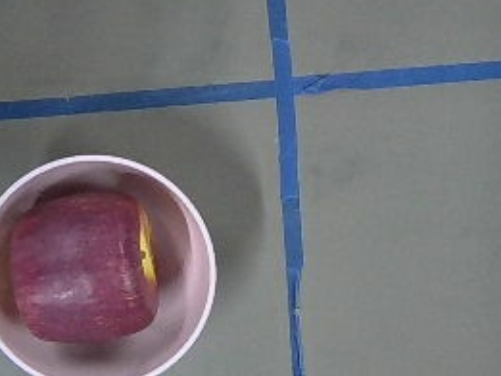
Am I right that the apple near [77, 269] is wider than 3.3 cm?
yes
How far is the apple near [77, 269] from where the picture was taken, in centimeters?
about 42.2 cm
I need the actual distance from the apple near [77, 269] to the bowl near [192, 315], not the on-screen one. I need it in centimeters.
about 7.3 cm
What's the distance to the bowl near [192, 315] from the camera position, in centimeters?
about 46.3 cm
